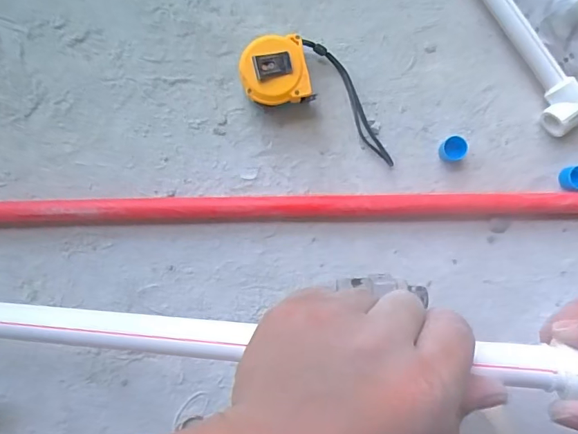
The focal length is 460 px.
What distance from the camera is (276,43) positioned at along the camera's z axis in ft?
1.38

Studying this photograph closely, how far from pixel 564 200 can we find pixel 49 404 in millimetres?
537

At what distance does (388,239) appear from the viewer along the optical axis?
0.46m

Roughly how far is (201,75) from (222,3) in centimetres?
7.6

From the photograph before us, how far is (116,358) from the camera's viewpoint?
0.45 metres

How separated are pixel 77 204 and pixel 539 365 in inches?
15.73

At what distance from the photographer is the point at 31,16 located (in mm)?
464

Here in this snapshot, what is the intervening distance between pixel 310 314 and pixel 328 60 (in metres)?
0.32

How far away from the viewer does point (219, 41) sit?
460 millimetres

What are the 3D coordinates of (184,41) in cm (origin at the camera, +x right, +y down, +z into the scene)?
(-10.4, -17.6, 45.9)

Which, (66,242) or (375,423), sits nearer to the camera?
(375,423)

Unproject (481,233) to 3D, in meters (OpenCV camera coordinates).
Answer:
(0.191, 0.017, 0.456)

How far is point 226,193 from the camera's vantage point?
0.45m

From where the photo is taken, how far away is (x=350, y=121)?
1.502 ft

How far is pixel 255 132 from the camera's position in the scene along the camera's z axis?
0.46 meters

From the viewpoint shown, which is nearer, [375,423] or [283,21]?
[375,423]

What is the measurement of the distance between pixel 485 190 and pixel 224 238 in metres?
0.27

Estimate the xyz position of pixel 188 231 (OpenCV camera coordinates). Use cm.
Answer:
(-10.0, 1.5, 45.4)

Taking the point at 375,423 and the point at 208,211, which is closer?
the point at 375,423

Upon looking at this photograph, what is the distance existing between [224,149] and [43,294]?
233 mm

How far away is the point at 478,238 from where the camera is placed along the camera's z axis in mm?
456
